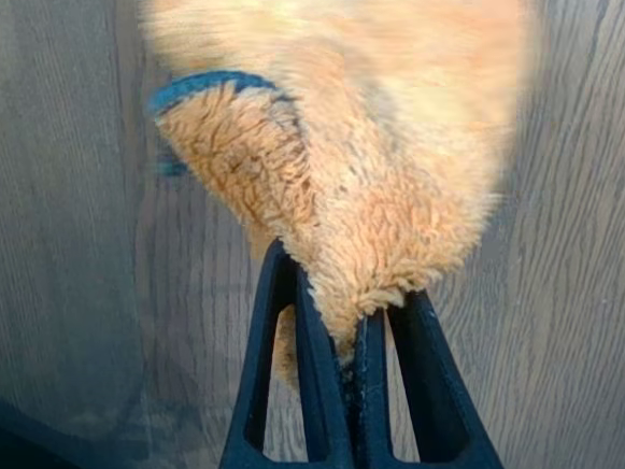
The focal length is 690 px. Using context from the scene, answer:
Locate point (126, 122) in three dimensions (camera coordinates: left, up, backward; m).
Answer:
(0.113, 0.067, -0.415)

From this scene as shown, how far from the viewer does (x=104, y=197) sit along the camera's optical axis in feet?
1.431

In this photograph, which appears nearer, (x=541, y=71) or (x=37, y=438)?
(x=541, y=71)

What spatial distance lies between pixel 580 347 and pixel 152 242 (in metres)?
0.303

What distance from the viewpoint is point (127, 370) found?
495mm

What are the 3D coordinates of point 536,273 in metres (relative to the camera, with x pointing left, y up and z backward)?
(-0.145, -0.027, -0.462)

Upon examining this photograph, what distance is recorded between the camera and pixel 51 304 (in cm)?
47.1

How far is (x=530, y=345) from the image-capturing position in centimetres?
48.7

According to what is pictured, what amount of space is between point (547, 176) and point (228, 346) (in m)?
0.239

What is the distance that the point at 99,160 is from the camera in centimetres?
42.6

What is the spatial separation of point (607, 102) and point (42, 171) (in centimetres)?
34.1

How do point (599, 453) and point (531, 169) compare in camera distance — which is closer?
point (531, 169)

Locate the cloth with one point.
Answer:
(363, 118)

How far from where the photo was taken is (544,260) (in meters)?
0.458

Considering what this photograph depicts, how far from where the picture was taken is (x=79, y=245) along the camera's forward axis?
0.452m

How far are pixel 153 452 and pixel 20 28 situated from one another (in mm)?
323

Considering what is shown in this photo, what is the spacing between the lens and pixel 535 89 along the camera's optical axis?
1.336 feet

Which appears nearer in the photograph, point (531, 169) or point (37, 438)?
point (531, 169)
